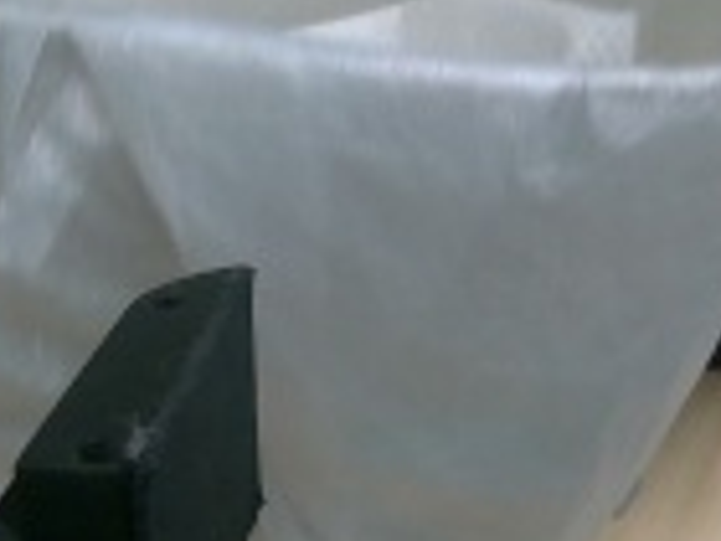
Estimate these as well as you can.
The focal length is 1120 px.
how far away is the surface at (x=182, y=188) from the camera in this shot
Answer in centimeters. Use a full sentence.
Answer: The camera sees the surface at (x=182, y=188) at a depth of 14.7 centimeters.
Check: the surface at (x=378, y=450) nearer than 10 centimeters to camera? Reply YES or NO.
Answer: NO.
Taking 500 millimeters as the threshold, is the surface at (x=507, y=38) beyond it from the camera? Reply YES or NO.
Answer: NO.
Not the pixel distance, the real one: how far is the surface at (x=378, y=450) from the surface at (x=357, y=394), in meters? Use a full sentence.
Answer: The actual distance between the surface at (x=378, y=450) and the surface at (x=357, y=394) is close to 0.012 meters.
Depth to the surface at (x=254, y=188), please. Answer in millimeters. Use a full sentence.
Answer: From the lens, the surface at (x=254, y=188) is about 147 millimeters away.
